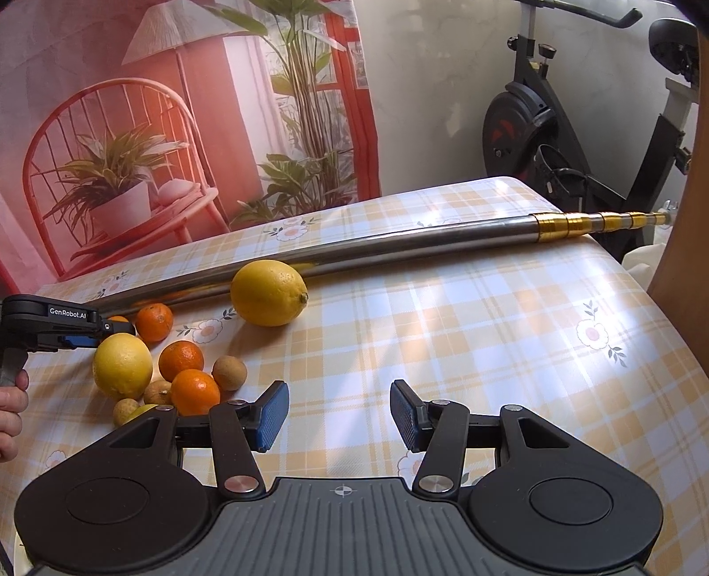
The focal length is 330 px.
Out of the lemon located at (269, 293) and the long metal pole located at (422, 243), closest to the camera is the lemon.
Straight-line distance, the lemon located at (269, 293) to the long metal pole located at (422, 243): 153 mm.
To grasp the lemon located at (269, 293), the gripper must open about 66 mm.
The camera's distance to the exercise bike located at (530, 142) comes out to 847 mm.
